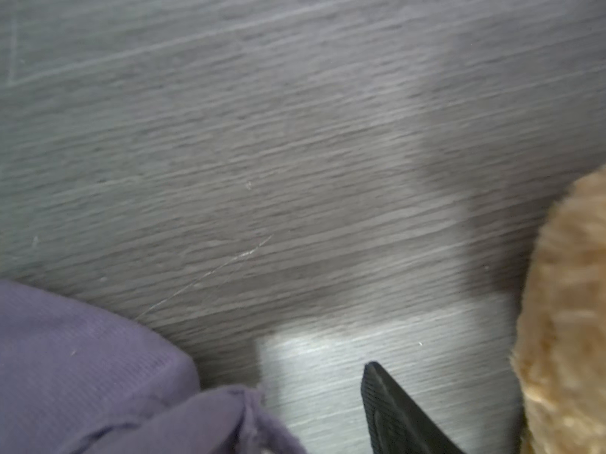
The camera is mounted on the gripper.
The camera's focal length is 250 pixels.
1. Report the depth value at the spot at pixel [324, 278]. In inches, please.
4.0 in
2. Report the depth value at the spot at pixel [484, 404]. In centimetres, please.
12.8 cm
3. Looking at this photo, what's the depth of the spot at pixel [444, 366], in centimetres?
12.0 cm
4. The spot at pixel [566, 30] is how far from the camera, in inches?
3.7 in
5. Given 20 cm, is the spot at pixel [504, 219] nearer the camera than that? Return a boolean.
true
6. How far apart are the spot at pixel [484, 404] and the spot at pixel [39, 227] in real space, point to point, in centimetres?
20.1 cm
